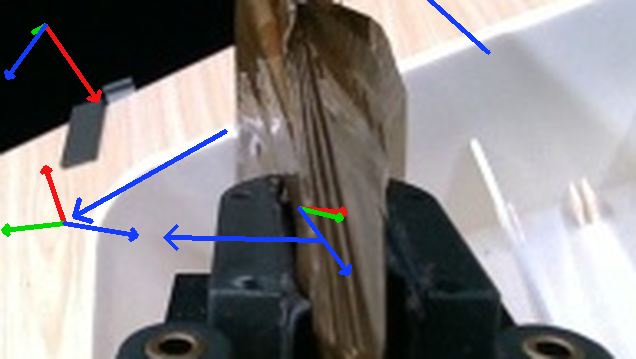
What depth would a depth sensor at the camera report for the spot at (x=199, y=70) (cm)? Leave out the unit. 38.5
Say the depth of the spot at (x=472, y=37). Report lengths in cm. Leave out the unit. 20.1
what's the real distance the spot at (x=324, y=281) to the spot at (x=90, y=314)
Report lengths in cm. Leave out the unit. 13.2
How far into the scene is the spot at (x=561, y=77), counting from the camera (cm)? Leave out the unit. 21.1
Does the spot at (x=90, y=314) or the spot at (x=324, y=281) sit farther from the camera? spot at (x=90, y=314)
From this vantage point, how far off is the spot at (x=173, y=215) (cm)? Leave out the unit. 22.4
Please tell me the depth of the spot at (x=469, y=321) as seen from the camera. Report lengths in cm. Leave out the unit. 7.8
